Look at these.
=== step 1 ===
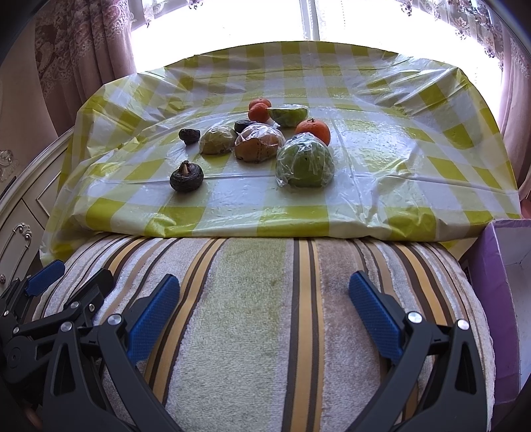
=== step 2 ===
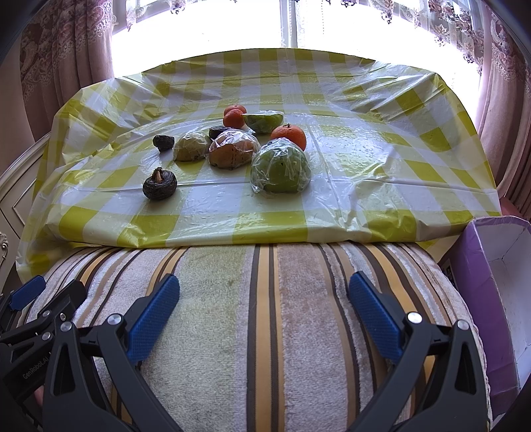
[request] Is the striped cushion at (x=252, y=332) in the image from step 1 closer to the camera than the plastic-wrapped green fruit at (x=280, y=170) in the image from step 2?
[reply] yes
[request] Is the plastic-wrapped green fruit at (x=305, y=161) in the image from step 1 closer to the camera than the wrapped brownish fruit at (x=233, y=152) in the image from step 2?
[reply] yes
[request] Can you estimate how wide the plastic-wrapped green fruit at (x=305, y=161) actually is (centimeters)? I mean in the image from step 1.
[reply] 5.7 centimetres
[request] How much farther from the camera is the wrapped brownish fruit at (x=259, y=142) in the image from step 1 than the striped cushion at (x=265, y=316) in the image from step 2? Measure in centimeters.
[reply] 12.3 centimetres
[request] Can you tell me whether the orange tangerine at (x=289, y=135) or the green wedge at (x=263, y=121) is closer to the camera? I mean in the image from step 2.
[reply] the orange tangerine
